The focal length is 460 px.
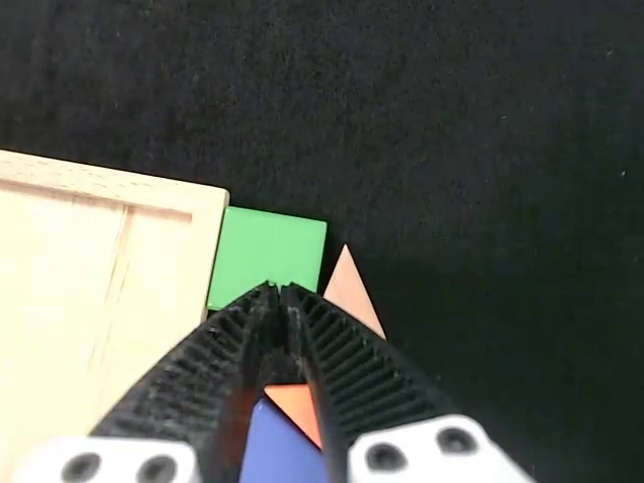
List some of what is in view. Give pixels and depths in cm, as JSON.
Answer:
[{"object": "green square", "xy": [269, 253], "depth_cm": 15.5}, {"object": "orange triangle", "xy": [352, 292], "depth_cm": 15.6}]

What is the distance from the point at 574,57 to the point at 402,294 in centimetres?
11.5

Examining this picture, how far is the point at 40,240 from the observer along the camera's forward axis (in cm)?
16.2

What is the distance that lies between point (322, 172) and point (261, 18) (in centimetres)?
6.5

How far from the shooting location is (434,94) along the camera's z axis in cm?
17.5

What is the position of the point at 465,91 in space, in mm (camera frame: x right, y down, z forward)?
(55, -57, 176)

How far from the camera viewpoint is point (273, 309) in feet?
0.410

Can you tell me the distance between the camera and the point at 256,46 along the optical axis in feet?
0.573

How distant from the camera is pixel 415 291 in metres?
0.165

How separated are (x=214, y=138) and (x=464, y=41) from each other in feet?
0.338

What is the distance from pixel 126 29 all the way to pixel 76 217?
74 millimetres

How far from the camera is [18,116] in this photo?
16.8 centimetres

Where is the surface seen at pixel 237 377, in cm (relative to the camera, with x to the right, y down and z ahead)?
(-1.7, 2.8, 9.5)

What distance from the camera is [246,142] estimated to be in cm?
17.0

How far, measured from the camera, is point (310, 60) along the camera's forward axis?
17.5 centimetres

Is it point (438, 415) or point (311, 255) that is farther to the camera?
point (311, 255)

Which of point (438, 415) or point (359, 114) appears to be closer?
point (438, 415)

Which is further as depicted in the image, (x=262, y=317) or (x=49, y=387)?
(x=49, y=387)
